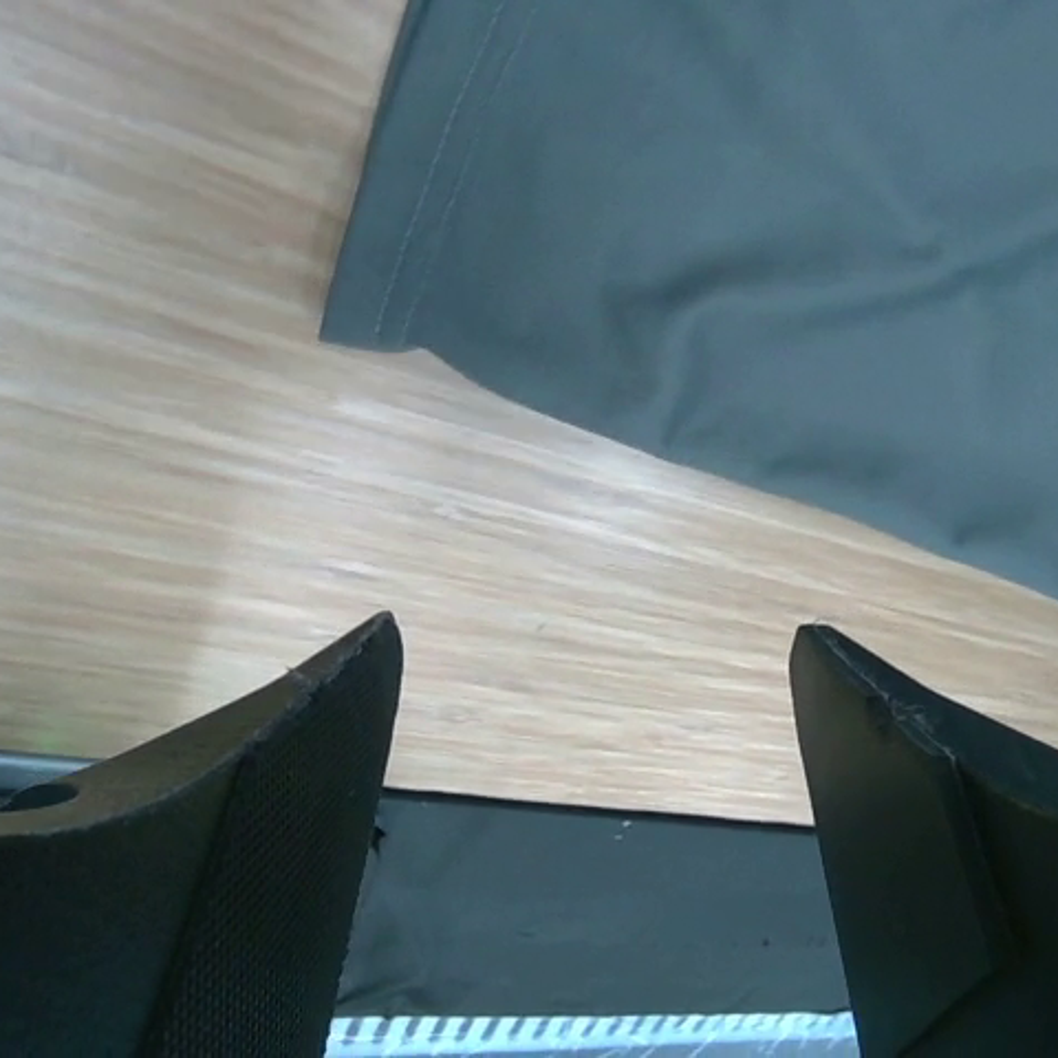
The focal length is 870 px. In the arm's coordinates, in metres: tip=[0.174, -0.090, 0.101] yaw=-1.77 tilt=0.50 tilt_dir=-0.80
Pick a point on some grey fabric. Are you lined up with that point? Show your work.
Grey fabric: pixel (959, 274)
Going straight down, the gripper lands at: (499, 450)
Offset right in the image ≈ 0.133 m
Offset up in the image ≈ 0.040 m
Image right, in the arm's axes = (cos(yaw), sin(yaw)) = (cos(-1.77), sin(-1.77)) = (-0.198, -0.980)
Image up, in the arm's axes = (-sin(yaw), cos(yaw)) = (0.980, -0.198)
Move = offset right × image right + offset up × image up = 0.133 × (-0.198, -0.980) + 0.040 × (0.980, -0.198) = (0.013, -0.138) m
Target = tip + move = (0.174, -0.090) + (0.013, -0.138) = (0.187, -0.228) m
Length of the move = √(0.013² + (-0.138)²) = 0.139 m
Lined up (within 0.02 m)? 0.139 ≥ 0.02, so no
